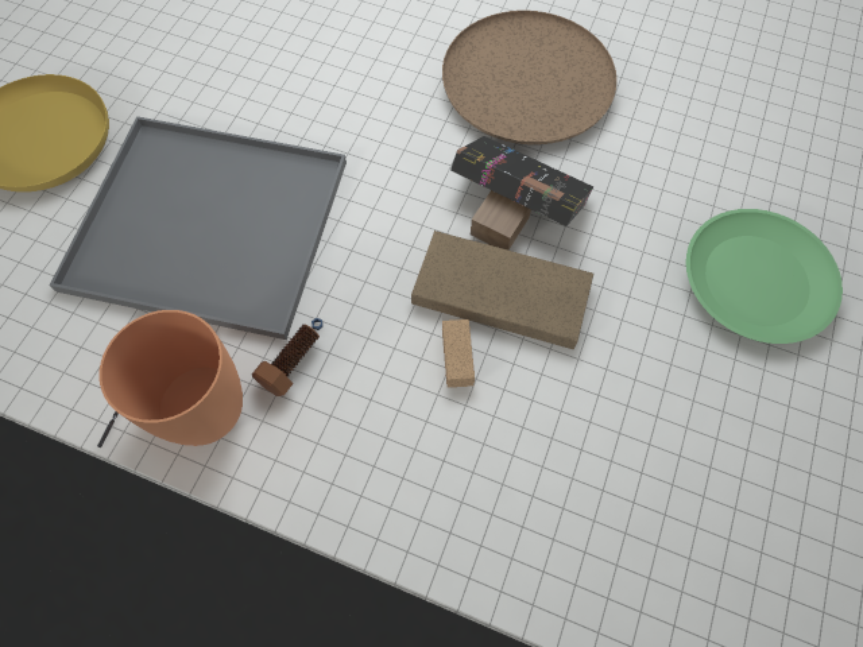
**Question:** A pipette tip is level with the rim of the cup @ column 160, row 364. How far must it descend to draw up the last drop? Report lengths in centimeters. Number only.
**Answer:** 9.7

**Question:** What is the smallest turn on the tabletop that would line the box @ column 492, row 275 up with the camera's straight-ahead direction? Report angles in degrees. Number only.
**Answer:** 74

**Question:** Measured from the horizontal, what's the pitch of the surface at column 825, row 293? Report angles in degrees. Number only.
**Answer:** 33

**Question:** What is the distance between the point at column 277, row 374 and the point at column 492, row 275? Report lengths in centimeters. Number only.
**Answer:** 21.3

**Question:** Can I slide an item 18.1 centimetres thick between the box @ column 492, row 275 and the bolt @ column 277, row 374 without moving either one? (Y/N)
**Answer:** N

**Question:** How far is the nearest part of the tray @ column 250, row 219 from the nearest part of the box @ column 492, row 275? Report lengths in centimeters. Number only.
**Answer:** 10.3

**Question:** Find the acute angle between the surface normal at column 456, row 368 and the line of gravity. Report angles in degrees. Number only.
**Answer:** 0

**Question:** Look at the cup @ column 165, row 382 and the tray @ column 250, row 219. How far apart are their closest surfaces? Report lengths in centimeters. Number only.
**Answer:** 3.7

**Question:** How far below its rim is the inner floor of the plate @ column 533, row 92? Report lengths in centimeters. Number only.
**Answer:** 1.6

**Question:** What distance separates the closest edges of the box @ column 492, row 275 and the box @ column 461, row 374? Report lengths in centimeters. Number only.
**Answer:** 0.8

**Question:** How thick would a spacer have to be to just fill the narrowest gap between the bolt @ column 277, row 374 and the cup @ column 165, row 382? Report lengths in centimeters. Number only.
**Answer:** 1.1

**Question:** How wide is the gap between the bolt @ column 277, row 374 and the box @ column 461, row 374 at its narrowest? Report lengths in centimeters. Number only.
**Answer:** 11.0

